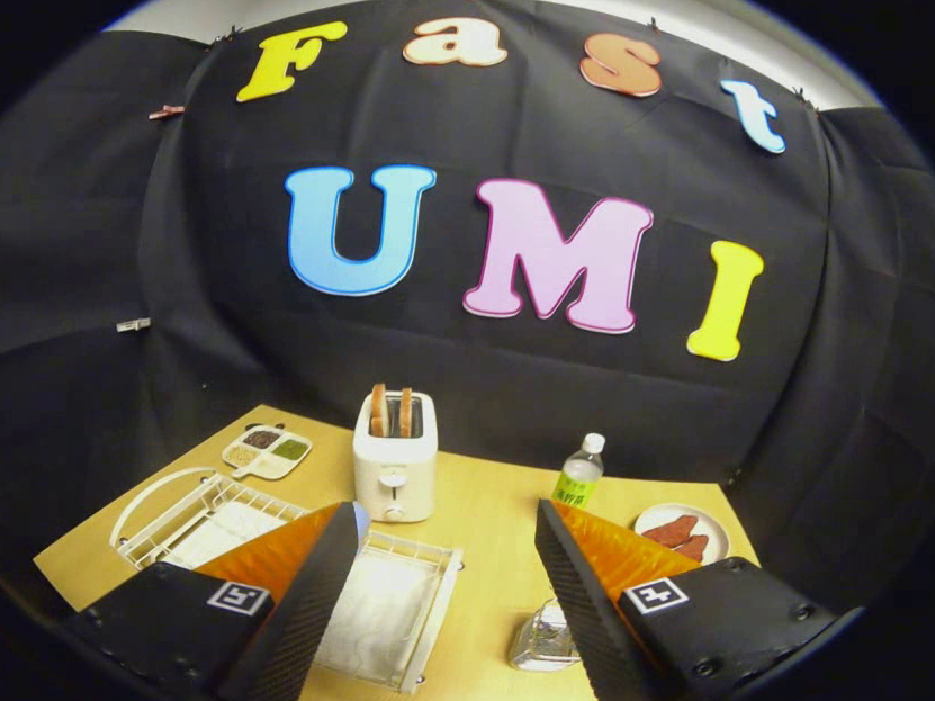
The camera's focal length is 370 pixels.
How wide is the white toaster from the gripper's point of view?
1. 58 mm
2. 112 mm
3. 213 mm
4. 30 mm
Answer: 2. 112 mm
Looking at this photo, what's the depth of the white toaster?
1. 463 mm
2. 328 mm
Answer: 1. 463 mm
